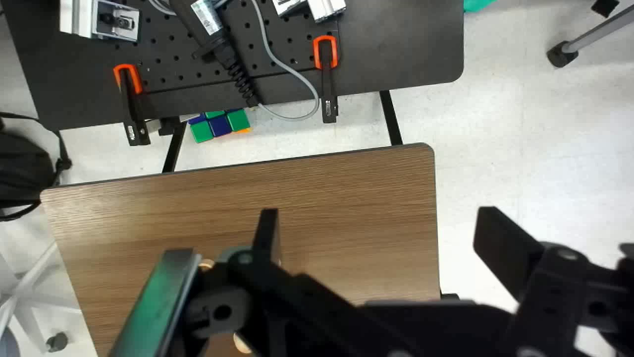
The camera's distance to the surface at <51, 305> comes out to 54.7 inches.
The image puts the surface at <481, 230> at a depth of 6.0 inches.
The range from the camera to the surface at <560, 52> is 42.1 inches.
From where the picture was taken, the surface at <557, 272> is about 3.9 inches away.
